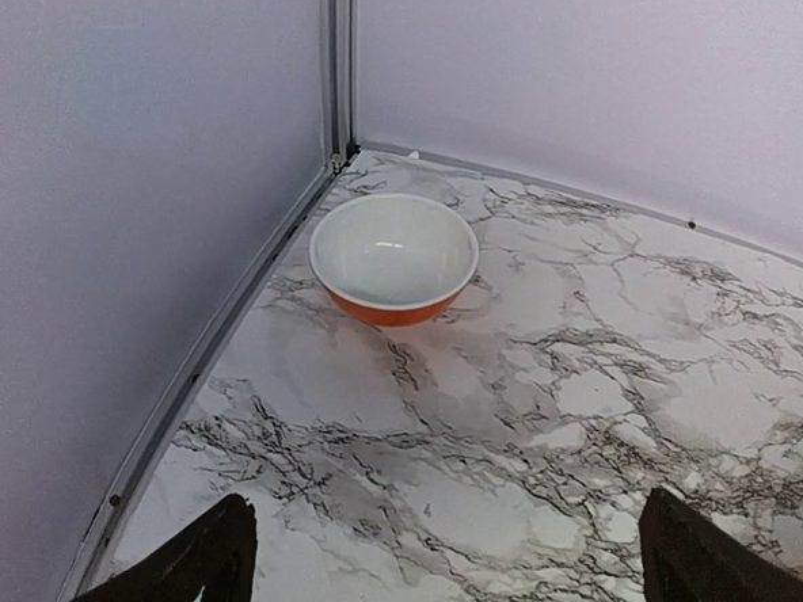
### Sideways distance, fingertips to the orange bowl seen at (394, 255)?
39 millimetres left

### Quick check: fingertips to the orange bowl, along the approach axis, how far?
about 269 millimetres

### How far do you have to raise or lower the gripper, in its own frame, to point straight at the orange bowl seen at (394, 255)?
39 millimetres down

